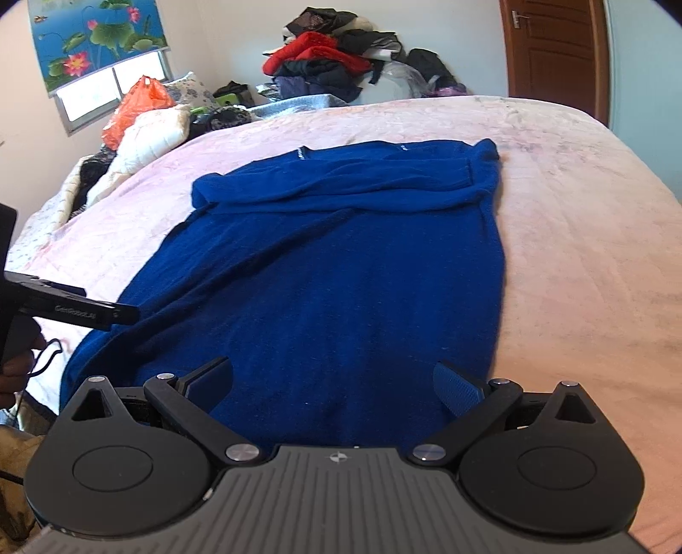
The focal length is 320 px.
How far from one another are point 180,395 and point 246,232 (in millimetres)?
282

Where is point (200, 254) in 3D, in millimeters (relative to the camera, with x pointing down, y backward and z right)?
(-33, -332, -152)

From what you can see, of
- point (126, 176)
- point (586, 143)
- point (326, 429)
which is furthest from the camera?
point (126, 176)

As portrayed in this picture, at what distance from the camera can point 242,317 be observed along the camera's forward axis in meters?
0.237

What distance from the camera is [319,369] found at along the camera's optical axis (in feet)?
0.615

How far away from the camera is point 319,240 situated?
0.295 metres

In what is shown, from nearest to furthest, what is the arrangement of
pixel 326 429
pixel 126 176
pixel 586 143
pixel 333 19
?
pixel 326 429 → pixel 586 143 → pixel 126 176 → pixel 333 19

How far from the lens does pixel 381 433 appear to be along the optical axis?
5.84 inches

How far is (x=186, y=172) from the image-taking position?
2.084ft

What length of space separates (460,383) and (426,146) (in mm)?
407

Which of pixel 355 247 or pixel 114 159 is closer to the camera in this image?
pixel 355 247

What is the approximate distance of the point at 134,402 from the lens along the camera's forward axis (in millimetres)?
74

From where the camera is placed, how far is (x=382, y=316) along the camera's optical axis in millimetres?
208

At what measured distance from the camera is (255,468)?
0.167 ft

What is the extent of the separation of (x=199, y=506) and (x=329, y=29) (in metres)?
2.275

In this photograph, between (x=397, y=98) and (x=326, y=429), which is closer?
(x=326, y=429)

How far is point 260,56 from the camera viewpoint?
2.273m

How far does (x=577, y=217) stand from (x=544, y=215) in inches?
1.58

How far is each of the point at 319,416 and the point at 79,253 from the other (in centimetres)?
59.8

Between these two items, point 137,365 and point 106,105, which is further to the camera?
point 106,105

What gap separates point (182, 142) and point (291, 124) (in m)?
0.451

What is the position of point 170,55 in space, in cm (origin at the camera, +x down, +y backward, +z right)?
(-209.4, -203.9, -152.2)

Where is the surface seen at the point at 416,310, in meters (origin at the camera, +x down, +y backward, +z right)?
(0.017, -0.206, 0.053)
